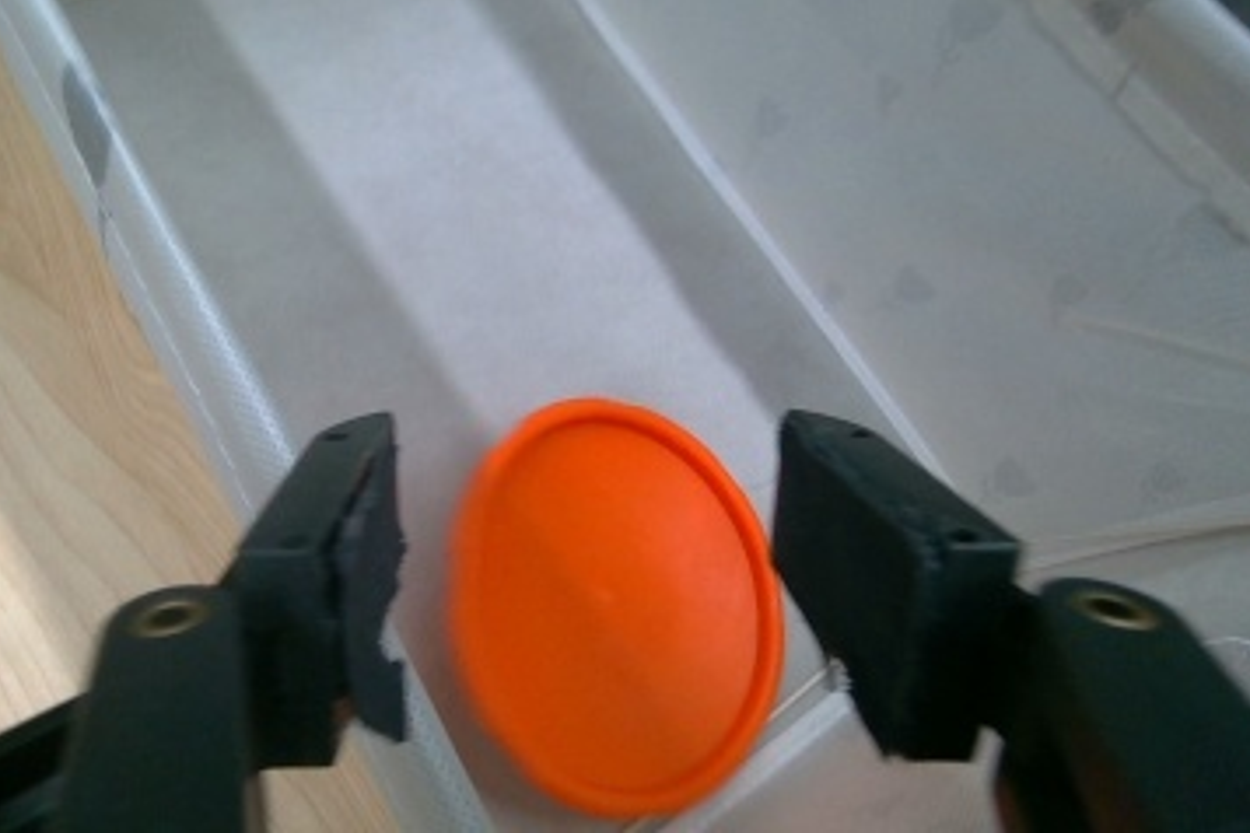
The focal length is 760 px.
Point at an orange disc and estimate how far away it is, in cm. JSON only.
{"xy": [617, 607], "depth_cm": 29.8}
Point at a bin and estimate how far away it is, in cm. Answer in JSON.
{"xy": [866, 218], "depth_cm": 33.7}
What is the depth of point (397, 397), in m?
0.32
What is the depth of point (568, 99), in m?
0.39
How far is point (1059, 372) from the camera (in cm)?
29.3
